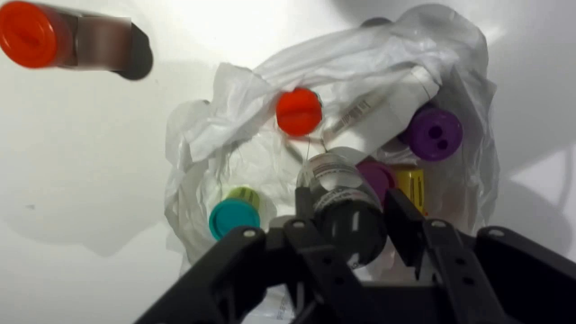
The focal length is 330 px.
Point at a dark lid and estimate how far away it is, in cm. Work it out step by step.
Position in the image: (351, 221)
Edge pixels: (333, 203), (379, 254)
Size in pixels = sqrt((379 - 333)^2 + (254 - 203)^2) = 69 px
Physical size ≈ 3.4 cm
Distance from the camera = focal length * physical size / size in pixels = 330 * 3.4 / 69 = 16.3 cm
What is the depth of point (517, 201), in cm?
36.1
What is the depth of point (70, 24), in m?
0.240
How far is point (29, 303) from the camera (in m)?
0.457
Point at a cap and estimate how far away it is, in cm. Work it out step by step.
Position in the image: (232, 214)
Edge pixels: (208, 224), (255, 208)
Size in pixels = sqrt((255 - 208)^2 + (224 - 208)^2) = 50 px
Physical size ≈ 4.9 cm
Distance from the camera = focal length * physical size / size in pixels = 330 * 4.9 / 50 = 32.3 cm
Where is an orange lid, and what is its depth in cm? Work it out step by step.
Position in the image: (299, 107)
Edge pixels: (298, 88), (298, 136)
Size in pixels = 136 - 88 = 48 px
Physical size ≈ 4.4 cm
Distance from the camera = focal length * physical size / size in pixels = 330 * 4.4 / 48 = 30.3 cm
